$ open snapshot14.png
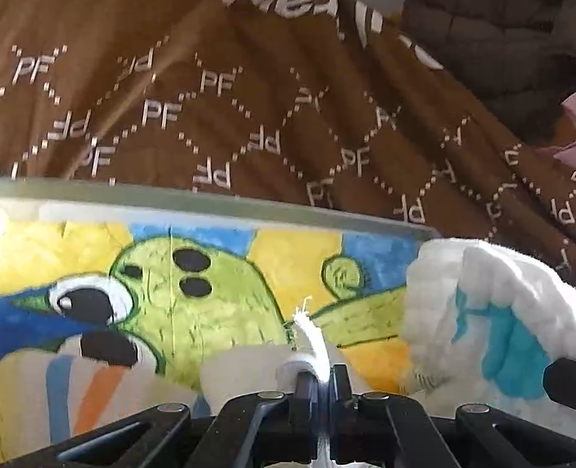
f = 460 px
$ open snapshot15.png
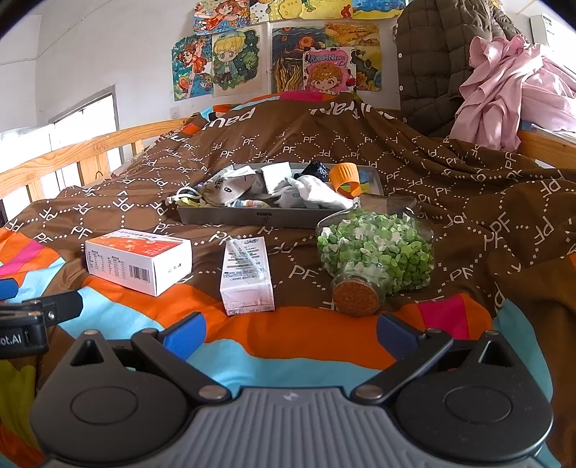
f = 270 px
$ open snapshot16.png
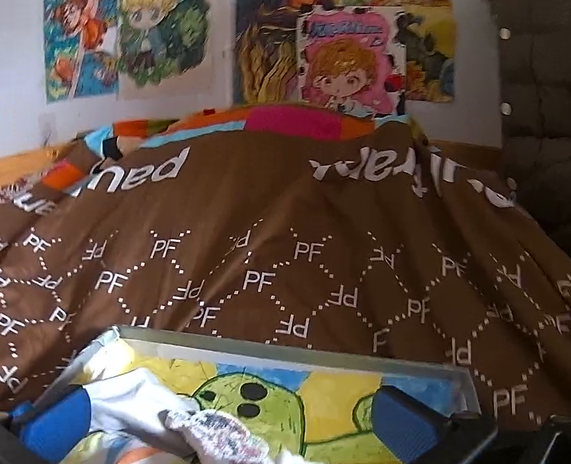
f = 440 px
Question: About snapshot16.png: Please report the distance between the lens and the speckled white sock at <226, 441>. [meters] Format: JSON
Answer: {"value_m": 0.286}

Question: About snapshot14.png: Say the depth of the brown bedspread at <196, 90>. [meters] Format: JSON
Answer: {"value_m": 0.394}

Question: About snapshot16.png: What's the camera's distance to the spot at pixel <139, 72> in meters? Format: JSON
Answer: {"value_m": 1.042}

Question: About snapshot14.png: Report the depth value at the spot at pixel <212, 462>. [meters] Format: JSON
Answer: {"value_m": 0.071}

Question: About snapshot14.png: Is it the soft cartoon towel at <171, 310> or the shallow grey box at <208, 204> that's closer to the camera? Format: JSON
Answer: {"value": "soft cartoon towel"}

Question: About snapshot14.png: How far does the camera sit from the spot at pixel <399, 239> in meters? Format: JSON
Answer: {"value_m": 0.361}

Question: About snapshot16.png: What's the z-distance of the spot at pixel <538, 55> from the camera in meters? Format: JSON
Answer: {"value_m": 0.600}

